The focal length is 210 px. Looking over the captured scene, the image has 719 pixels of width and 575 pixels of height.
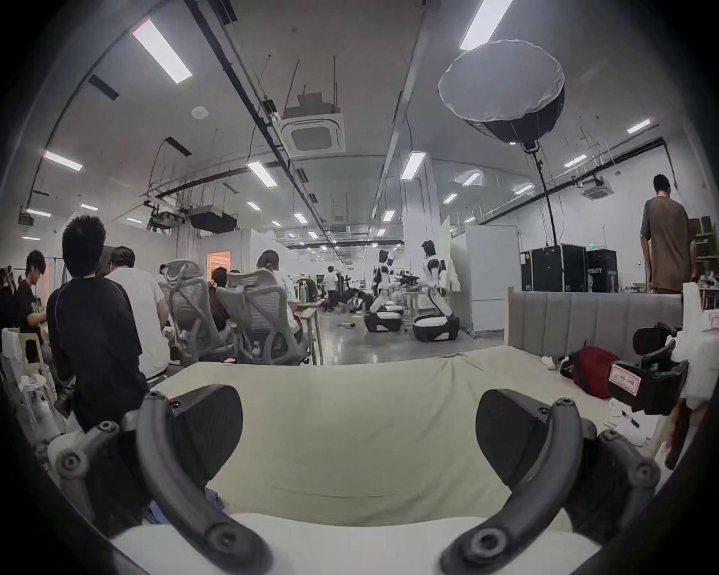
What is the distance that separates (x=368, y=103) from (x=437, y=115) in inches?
66.90

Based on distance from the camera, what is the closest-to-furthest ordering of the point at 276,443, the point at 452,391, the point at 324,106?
the point at 276,443 → the point at 452,391 → the point at 324,106

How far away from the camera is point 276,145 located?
3222mm

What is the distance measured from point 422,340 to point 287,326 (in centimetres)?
228.8

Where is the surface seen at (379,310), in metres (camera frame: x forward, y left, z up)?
(4.263, -0.402, -0.446)

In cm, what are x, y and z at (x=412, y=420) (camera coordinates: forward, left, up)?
(57.6, -16.6, -41.6)

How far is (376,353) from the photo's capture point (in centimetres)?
274.8

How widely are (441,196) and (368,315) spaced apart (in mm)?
4816

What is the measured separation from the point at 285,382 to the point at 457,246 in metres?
3.584

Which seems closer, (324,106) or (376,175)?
(324,106)

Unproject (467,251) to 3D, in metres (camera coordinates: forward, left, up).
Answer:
(3.108, -1.713, 0.592)

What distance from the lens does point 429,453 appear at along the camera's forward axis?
1.364 feet

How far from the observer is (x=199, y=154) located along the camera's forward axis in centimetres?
385.0

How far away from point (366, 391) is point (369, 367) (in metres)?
0.263

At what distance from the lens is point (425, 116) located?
12.476 feet

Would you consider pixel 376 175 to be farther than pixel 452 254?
Yes

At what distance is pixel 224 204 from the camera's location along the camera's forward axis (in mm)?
5759

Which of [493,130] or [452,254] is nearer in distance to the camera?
[493,130]

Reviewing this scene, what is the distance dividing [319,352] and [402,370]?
1834 millimetres

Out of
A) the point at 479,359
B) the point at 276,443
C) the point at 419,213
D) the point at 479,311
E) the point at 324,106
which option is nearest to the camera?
the point at 276,443

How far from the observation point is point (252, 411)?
62.1cm

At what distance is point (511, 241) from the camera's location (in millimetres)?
2880

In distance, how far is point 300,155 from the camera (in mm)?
3123
